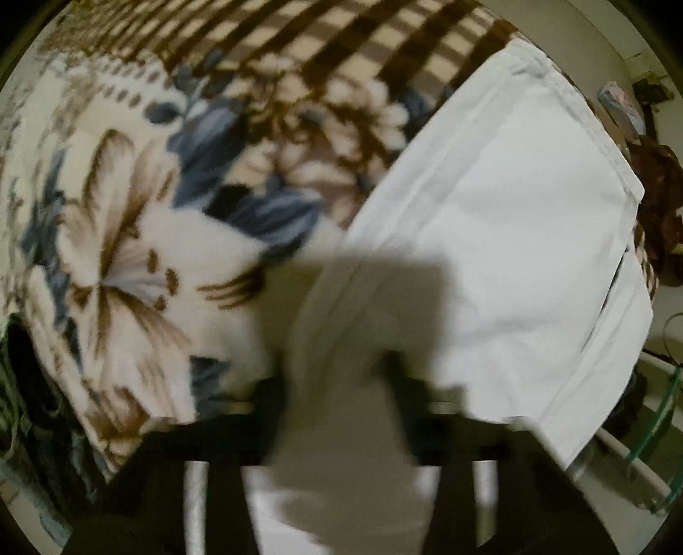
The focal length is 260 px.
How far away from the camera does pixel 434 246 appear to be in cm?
8.8

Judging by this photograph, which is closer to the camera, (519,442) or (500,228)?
(519,442)

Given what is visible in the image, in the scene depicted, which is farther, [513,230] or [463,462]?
[513,230]

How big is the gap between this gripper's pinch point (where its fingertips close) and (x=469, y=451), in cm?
8.1

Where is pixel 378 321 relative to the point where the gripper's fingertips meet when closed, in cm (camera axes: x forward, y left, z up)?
(-3.5, -1.3, 2.5)

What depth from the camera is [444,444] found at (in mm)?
63

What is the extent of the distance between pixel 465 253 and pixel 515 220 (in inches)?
1.06

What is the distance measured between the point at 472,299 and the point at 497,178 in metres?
0.048

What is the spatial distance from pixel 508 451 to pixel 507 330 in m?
0.056

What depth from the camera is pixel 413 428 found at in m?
0.070

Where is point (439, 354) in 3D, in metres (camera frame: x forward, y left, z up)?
(0.098, -0.040, -0.025)

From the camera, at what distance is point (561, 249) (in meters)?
0.085

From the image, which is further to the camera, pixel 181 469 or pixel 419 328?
pixel 419 328

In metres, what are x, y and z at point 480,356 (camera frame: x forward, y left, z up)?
(0.099, -0.061, -0.029)

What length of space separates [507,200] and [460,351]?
0.063 metres

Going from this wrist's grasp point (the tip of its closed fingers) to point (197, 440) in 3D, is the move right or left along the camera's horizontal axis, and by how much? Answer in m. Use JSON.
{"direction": "left", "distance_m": 0.042}

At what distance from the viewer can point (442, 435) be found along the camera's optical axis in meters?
0.066

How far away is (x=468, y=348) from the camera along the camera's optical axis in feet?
0.321

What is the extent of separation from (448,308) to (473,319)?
0.043 feet

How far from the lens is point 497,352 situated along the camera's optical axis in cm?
9.9

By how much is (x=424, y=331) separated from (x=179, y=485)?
0.097 meters

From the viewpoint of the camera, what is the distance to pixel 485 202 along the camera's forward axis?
0.081 meters

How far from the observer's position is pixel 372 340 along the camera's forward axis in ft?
0.313

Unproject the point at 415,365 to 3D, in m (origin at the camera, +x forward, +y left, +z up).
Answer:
(0.098, -0.030, -0.030)
